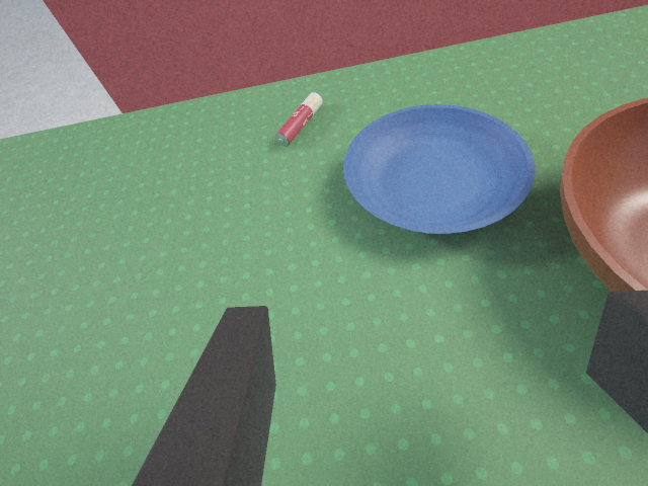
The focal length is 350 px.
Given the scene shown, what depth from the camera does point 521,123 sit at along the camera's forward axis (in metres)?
0.21

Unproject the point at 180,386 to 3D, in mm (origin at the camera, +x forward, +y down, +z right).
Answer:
(148, 60, -60)

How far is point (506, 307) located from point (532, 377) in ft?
0.09

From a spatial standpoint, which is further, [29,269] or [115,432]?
[29,269]

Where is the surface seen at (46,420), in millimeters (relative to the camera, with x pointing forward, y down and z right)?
(148, 74, -116)

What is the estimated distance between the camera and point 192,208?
0.21 m

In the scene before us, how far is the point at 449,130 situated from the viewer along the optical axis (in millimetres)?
200

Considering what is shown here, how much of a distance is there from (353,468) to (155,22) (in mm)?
598

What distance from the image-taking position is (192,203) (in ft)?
0.69

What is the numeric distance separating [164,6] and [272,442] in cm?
57.2

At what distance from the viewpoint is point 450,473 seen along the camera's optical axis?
0.12 metres

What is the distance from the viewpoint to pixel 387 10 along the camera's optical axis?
525 mm

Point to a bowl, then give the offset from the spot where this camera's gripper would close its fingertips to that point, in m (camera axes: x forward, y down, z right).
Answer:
[438,168], offset (0.105, -0.064, 0.035)

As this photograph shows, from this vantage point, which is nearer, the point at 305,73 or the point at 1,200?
the point at 1,200

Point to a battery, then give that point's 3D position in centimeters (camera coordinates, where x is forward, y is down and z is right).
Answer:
(299, 119), at (22.5, -7.8, -1.6)

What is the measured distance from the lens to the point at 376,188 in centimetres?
18.8

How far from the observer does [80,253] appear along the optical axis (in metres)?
0.20

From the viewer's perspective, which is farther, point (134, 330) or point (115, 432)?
point (134, 330)

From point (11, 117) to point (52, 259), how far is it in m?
2.42
